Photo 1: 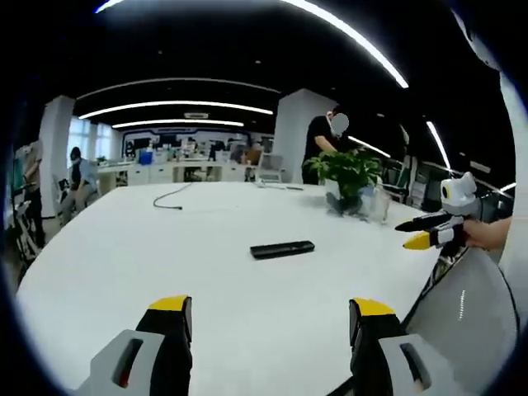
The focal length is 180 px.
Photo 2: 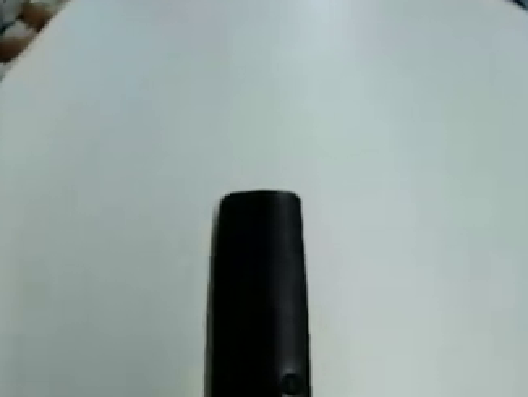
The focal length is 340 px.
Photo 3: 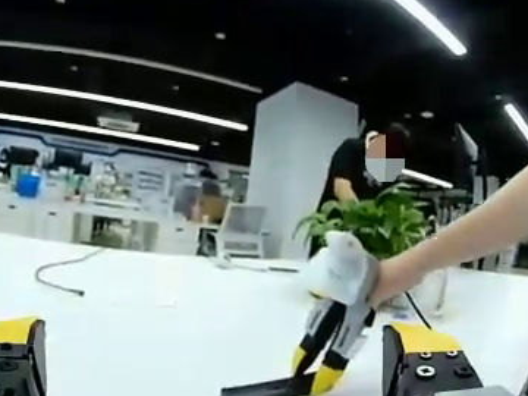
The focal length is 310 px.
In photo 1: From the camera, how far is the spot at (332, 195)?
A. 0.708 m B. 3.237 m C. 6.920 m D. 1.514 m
A
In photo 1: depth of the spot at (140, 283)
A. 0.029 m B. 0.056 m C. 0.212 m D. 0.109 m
C
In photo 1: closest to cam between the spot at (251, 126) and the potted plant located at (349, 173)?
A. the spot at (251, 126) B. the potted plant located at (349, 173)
B
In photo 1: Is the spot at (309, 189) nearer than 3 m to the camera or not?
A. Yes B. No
A
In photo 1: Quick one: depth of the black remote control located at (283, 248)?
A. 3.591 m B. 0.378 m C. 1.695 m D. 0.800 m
B
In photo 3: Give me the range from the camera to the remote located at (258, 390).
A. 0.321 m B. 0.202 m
A
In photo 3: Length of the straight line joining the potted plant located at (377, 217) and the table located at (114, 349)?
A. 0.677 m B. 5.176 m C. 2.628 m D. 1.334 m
A
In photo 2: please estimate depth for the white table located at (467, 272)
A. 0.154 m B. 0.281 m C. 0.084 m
A
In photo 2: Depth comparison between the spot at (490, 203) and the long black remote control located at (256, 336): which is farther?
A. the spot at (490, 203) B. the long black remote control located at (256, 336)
A
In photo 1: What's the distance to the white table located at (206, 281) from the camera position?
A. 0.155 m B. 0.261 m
B
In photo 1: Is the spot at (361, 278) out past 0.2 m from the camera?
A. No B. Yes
B
